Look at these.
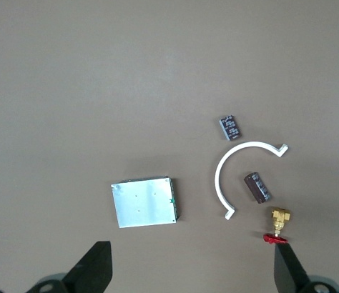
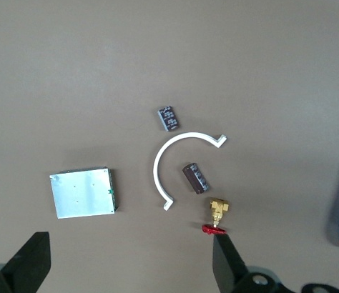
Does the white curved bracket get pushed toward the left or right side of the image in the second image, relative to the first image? Left.
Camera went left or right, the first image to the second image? Right.
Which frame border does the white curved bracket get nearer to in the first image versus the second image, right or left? Right.
